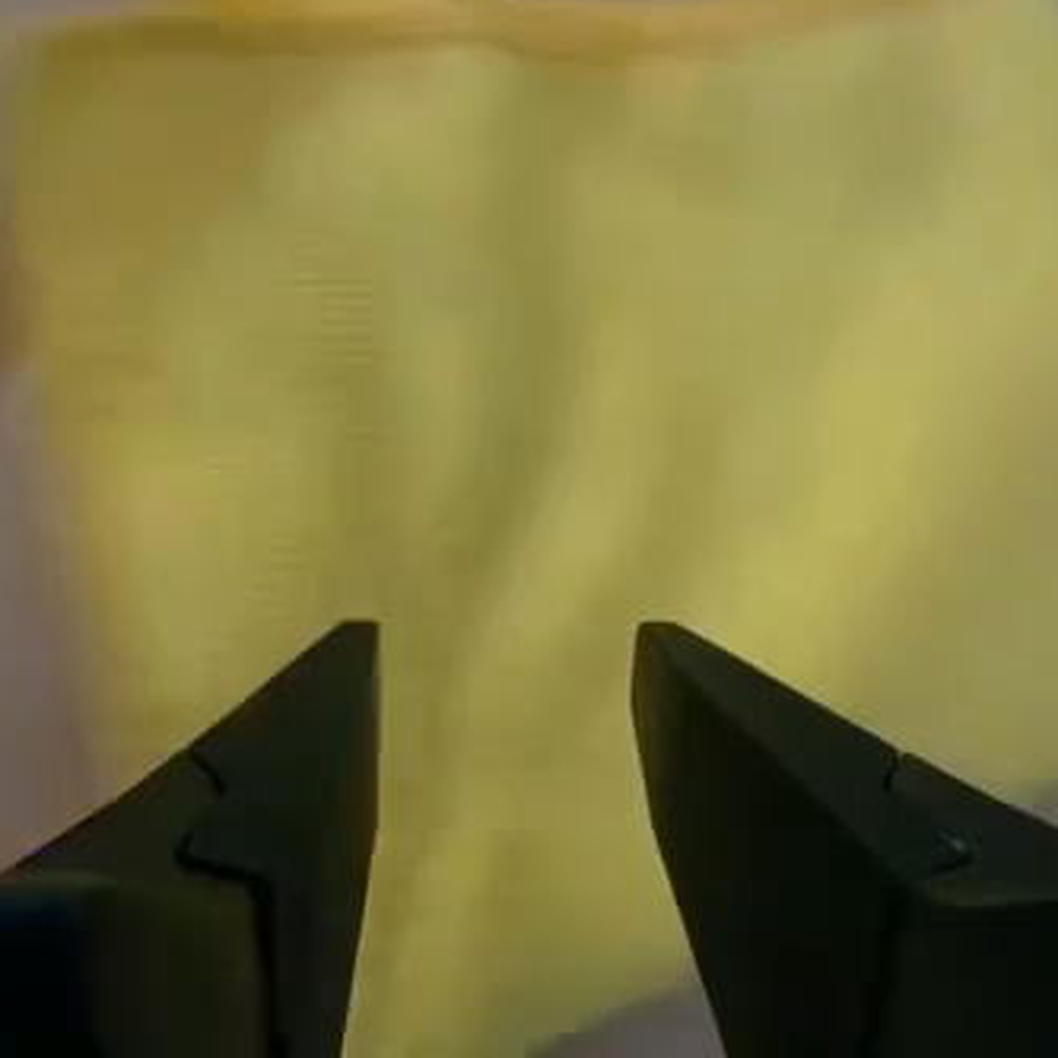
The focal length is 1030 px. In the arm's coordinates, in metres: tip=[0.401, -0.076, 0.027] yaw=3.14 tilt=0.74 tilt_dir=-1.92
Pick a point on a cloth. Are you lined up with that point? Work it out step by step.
Cloth: at (678, 328)
Spot straight below the gripper: (438, 712)
Gap right in the image ≈ 0.040 m
Gap up in the image ≈ 0.062 m
Image right, in the arm's axes = (cos(yaw), sin(yaw)) = (cos(3.14), sin(3.14)) = (-1.000, 0.002)
Image up, in the arm's axes = (-sin(yaw), cos(yaw)) = (-0.002, -1.000)
Move = gap right × image right + gap up × image up = 0.040 × (-1.000, 0.002) + 0.062 × (-0.002, -1.000) = (-0.040, -0.062) m
New position = tip + move = (0.401, -0.076) + (-0.040, -0.062) = (0.361, -0.138) m
Length of the move = √((-0.040)² + (-0.062)²) = 0.074 m
Lined up (within 0.02 m)? 0.074 ≥ 0.02, so no
